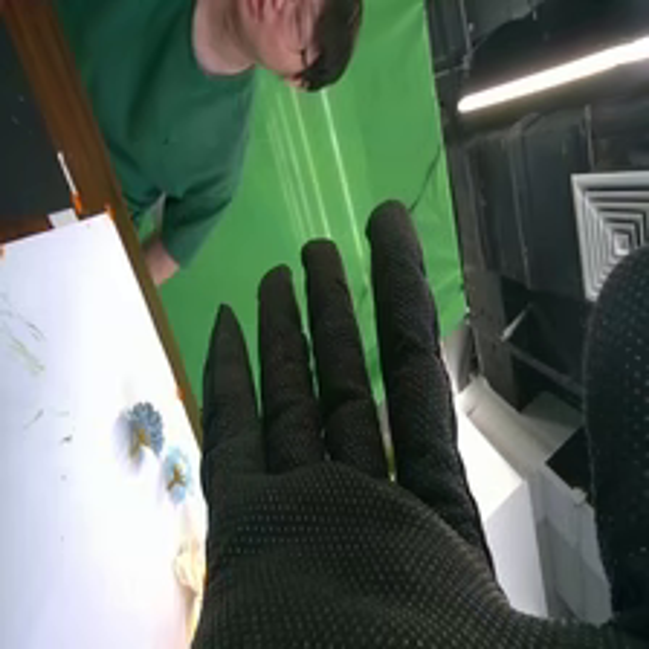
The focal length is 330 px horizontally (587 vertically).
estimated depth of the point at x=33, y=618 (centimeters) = 16.7
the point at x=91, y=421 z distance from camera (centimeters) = 24.3
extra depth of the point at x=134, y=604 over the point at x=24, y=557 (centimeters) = 6.1
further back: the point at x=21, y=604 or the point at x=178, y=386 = point at x=178, y=386
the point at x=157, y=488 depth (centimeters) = 29.9
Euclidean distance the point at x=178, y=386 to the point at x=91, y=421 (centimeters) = 15.3
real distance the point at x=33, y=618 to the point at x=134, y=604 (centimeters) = 7.2
